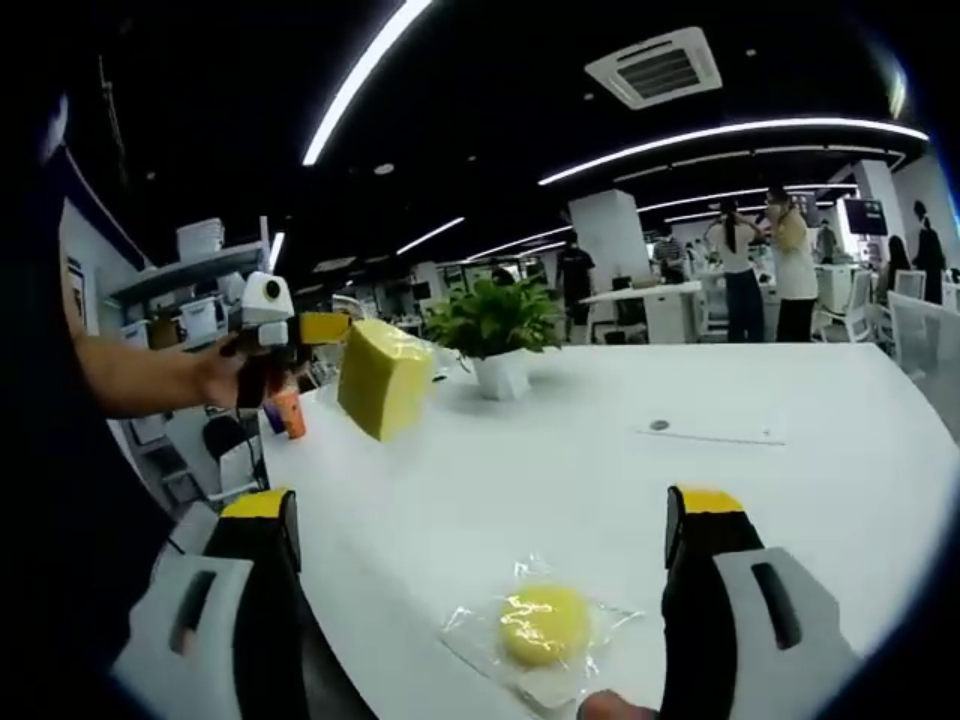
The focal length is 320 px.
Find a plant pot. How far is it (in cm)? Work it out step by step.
Location: (501, 374)
Edge pixels: (478, 382), (527, 372)
Span in the image = sqrt((527 - 478)**2 + (382 - 372)**2) = 50 px
True span ~ 14.0 cm
Depth = focal length * true span / span in the image = 320 * 14.0 / 50 = 89.6 cm
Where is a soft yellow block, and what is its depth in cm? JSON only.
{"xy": [387, 366], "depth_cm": 23.3}
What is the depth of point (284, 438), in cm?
87.1
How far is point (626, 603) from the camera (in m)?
0.21
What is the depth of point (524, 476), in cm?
49.9
